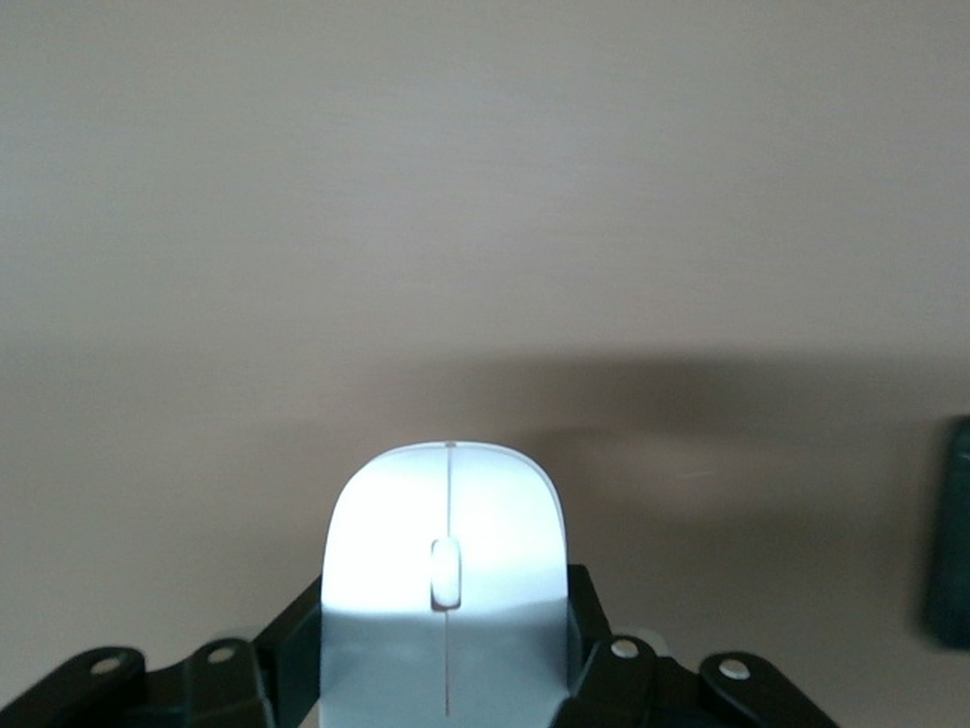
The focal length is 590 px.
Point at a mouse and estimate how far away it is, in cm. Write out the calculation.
Pixel: (446, 590)
Endpoints: (322, 584), (567, 584)
Size in the image = 567 − 322 = 245 px
Physical size ≈ 5.8 cm
Distance from the camera = focal length × physical size ÷ size in the image = 590 × 5.8 ÷ 245 = 14.0 cm
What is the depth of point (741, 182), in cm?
20.3
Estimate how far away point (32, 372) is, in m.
0.253
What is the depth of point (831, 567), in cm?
22.4
